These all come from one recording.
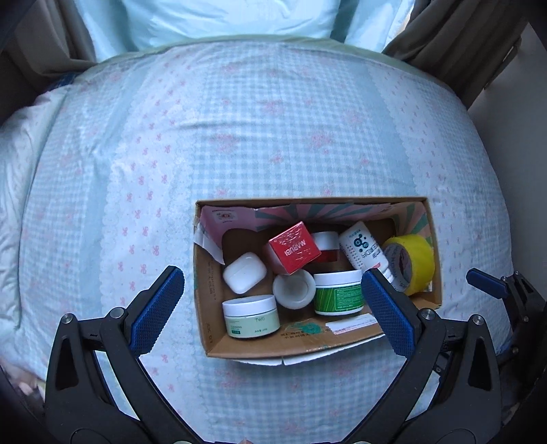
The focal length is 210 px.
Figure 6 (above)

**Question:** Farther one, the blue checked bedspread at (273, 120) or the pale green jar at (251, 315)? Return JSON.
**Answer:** {"answer": "blue checked bedspread"}

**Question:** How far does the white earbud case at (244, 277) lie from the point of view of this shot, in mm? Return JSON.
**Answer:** {"answer_mm": 274}

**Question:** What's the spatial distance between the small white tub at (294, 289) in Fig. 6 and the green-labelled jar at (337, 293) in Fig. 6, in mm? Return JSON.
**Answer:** {"answer_mm": 57}

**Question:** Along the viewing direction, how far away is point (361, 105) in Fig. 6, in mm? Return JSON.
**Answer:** {"answer_mm": 406}

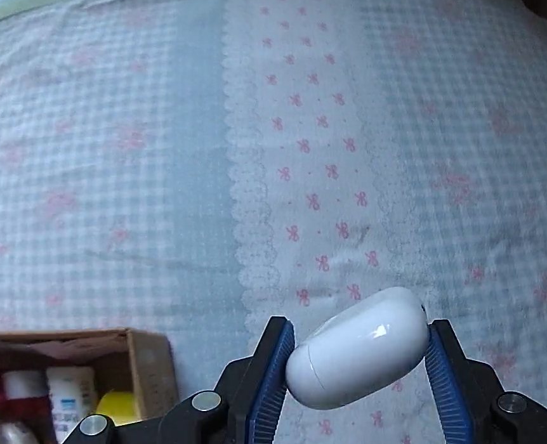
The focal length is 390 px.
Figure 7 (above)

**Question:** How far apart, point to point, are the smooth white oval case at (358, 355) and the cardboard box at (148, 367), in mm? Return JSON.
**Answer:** {"answer_mm": 222}

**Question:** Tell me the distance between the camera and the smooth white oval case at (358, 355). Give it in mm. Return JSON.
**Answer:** {"answer_mm": 93}

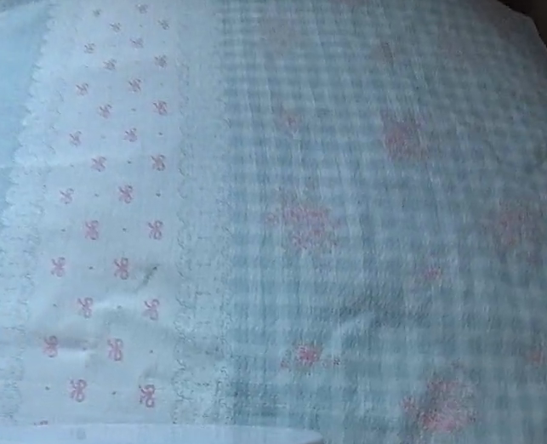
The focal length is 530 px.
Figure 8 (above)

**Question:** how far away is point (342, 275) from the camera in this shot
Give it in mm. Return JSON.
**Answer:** {"answer_mm": 361}

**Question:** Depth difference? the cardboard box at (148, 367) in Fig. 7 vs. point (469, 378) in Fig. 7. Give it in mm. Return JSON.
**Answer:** {"answer_mm": 189}

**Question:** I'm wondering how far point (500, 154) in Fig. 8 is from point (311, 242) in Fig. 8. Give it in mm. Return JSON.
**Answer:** {"answer_mm": 198}

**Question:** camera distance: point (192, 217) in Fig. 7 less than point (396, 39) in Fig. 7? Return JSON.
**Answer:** {"answer": true}

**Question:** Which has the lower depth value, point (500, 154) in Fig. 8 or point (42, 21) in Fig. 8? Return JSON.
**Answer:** {"answer": "point (500, 154) in Fig. 8"}

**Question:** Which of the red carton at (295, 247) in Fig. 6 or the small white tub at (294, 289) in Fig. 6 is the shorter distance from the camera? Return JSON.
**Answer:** {"answer": "red carton"}

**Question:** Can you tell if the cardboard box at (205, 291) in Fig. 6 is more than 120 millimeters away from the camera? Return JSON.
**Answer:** {"answer": true}

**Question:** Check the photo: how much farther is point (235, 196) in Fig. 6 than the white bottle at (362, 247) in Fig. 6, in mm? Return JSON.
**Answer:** {"answer_mm": 51}

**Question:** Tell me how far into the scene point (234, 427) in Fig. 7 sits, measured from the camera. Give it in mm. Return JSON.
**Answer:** {"answer_mm": 74}

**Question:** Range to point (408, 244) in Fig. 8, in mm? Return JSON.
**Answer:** {"answer_mm": 374}

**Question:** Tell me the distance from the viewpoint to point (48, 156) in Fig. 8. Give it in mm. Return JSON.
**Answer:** {"answer_mm": 414}

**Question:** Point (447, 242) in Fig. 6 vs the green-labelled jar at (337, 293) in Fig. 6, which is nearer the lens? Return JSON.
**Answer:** {"answer": "green-labelled jar at (337, 293) in Fig. 6"}

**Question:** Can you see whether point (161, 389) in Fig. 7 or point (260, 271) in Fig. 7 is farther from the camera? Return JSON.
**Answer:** {"answer": "point (260, 271) in Fig. 7"}

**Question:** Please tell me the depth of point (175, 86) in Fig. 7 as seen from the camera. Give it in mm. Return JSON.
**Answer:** {"answer_mm": 433}

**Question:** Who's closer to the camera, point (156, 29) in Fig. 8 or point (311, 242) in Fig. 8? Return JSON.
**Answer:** {"answer": "point (311, 242) in Fig. 8"}

